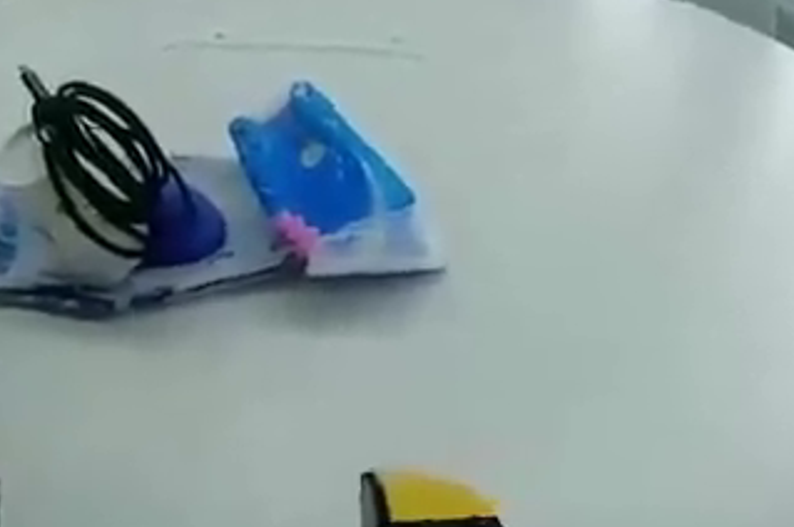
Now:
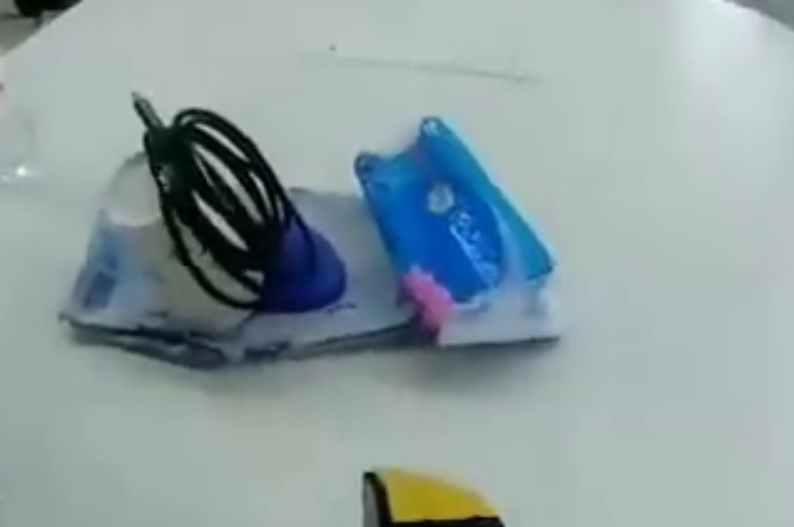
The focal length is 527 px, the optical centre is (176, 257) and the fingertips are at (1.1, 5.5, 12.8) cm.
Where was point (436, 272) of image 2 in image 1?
[306, 214]
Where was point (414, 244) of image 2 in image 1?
[285, 193]
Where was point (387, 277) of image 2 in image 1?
[261, 225]
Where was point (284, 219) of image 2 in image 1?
[163, 176]
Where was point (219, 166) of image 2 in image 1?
[103, 134]
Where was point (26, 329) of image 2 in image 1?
out of view
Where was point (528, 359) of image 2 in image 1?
[403, 294]
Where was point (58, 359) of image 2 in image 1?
out of view
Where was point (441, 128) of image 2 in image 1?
[311, 91]
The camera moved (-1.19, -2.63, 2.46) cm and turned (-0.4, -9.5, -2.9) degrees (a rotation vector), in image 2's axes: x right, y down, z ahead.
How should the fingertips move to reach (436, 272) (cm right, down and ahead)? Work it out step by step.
Match in image 1: (306, 214)
Lens distortion: noticeable, but triangulation still works here
Without the rotation = (306, 214) rotated by (0.4, 9.5, 2.9) degrees = (406, 217)
Shift in y = 217 - 272 = -55 px
Pixels from centre = 217 - 257 = -40 px
Depth = (focal length * move down - pixels from centre * move ahead) / shift = (527 * (-2.63) - (-40) * 2.46) / (-55) = (-1386.01 - (-98.4)) / (-55) = -1287.61 / (-55) = 23.4 cm
Right of the camera ~ 12.6 cm
Down from the camera ~ 0.7 cm
From the fingertips = (right, down, depth) - fingertips = (12.6, 0.7, 23.4) - (1.1, 5.5, 12.8) = (11.5, -4.8, 10.6) cm
Between the fingers? no
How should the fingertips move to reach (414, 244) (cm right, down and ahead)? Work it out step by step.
Match in image 1: (285, 193)
Lens distortion: noticeable, but triangulation still works here
Without the rotation = (285, 193) rotated by (0.4, 9.5, 2.9) degrees = (384, 194)
Shift in y = 194 - 244 = -50 px
Pixels from centre = 194 - 257 = -63 px
Depth = (focal length * move down - pixels from centre * move ahead) / shift = (527 * (-2.63) - (-63) * 2.46) / (-50) = (-1386.01 - (-154.98)) / (-50) = -1231.03 / (-50) = 24.6 cm
Right of the camera ~ 12.0 cm
Down from the camera ~ -0.7 cm
From the fingertips = (right, down, depth) - fingertips = (12.0, -0.7, 24.6) - (1.1, 5.5, 12.8) = (10.9, -6.2, 11.8) cm
Between the fingers? no
